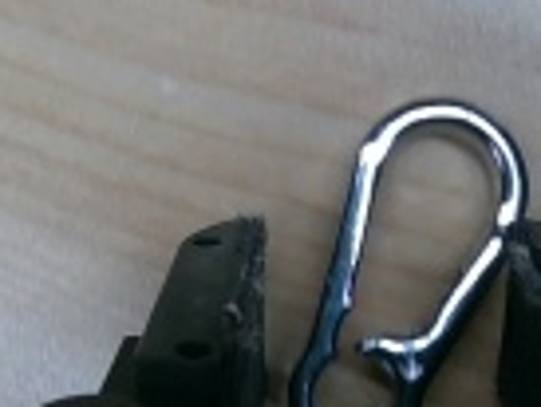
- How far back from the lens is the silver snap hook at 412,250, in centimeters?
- It's roughly 10.9 cm from the lens.
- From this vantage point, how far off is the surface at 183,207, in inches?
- Estimated at 4.3 in.
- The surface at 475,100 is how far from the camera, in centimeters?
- Looks like 10.8 cm.
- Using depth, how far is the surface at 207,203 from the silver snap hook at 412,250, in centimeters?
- Looks like 2.7 cm.
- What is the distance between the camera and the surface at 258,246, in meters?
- It's 0.105 m away.
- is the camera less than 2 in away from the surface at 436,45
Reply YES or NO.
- NO.
